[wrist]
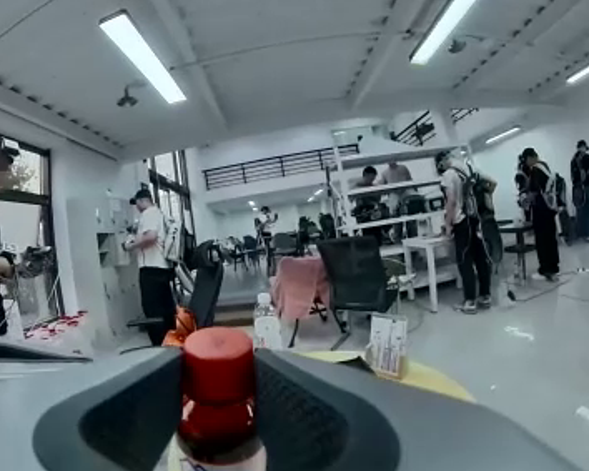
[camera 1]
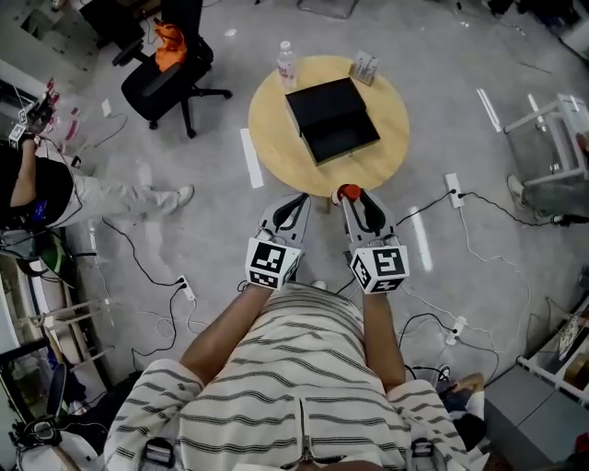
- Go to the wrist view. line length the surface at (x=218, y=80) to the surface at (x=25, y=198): 2.66 m
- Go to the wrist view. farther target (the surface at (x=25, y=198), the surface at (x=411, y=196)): The surface at (x=411, y=196)
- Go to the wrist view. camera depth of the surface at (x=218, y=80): 2.48 m
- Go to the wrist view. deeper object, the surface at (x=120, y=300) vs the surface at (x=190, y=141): The surface at (x=190, y=141)
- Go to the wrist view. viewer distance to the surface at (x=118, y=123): 2.64 m
